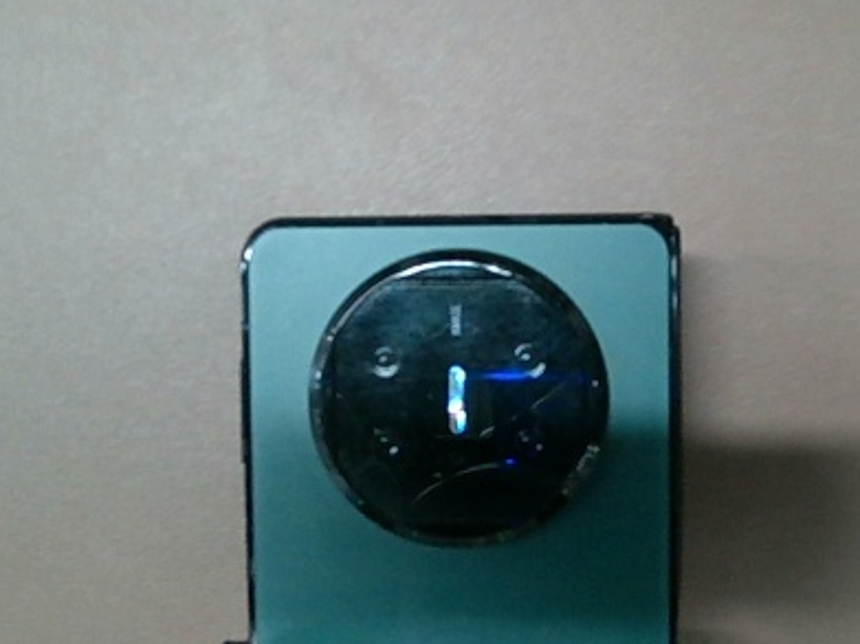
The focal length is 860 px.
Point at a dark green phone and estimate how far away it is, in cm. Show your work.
Position in the image: (460, 379)
Opposite edges: (249, 543), (674, 543)
Apparent span = 674 - 249 = 425 px
Physical span: about 6.8 cm
Depth = focal length * physical span / apparent span = 860 * 6.8 / 425 = 13.8 cm
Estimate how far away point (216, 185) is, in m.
0.169
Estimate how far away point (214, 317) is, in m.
0.170
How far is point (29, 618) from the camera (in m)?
0.176
